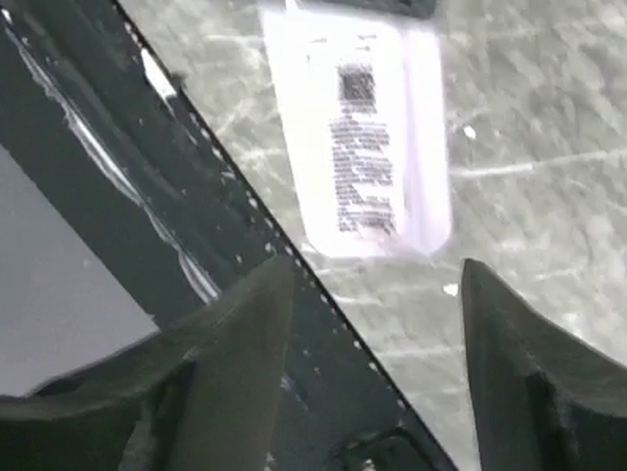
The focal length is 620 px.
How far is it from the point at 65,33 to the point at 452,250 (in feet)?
0.86

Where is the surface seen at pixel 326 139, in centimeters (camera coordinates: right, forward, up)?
(0.4, 17.7, 2.7)

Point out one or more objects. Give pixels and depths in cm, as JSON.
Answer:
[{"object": "printed label", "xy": [360, 144], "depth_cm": 17.3}]

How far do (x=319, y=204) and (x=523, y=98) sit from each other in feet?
0.65

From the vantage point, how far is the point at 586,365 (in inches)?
3.16

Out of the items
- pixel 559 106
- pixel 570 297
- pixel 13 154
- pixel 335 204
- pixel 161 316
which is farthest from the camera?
pixel 161 316

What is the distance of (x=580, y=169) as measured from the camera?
0.35m

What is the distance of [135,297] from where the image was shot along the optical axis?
44.6cm

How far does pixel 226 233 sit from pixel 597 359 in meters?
0.34

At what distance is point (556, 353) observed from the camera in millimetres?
85

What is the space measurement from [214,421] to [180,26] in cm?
31.1

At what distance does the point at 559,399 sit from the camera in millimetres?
66

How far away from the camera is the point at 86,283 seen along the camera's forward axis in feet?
1.47

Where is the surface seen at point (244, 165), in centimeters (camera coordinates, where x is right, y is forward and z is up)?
(-4.2, 39.0, 4.4)

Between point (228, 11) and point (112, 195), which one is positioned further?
point (112, 195)

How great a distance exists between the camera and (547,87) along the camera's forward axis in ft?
1.09

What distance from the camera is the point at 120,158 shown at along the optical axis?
0.40m

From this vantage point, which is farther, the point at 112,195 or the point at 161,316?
the point at 161,316
